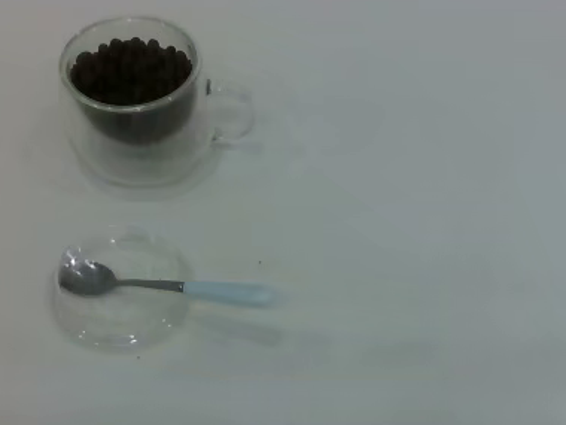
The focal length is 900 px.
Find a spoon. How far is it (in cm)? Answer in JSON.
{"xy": [87, 278], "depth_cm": 56.0}
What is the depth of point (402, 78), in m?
0.674
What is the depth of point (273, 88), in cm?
66.5
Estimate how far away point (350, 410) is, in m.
0.526
